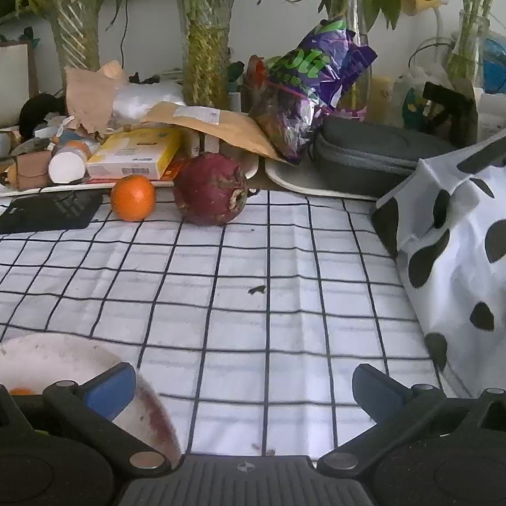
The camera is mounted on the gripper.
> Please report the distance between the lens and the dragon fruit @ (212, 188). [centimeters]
Roughly 30.1cm.
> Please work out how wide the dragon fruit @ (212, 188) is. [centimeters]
About 7.5cm.
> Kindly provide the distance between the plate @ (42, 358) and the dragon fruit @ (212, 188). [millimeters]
My estimate is 209mm.
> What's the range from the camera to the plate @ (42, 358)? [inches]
8.0in from the camera.
